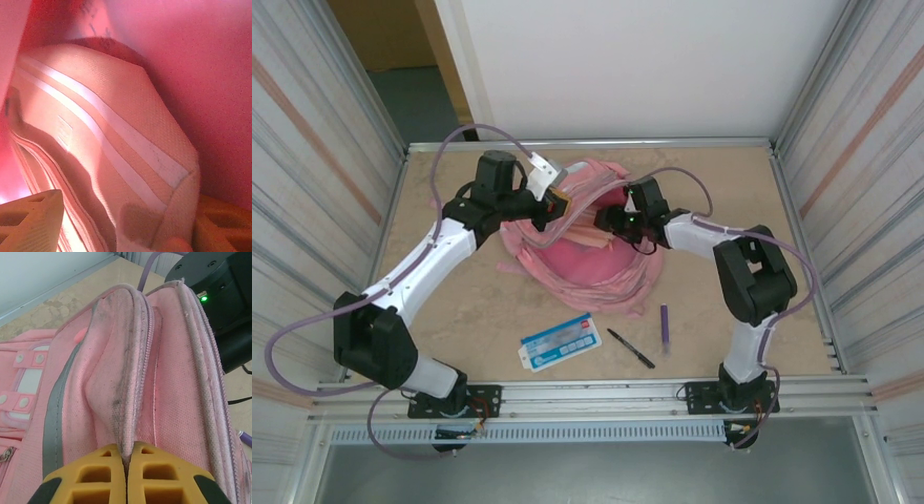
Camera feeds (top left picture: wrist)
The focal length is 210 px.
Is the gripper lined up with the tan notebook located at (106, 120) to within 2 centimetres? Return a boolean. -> false
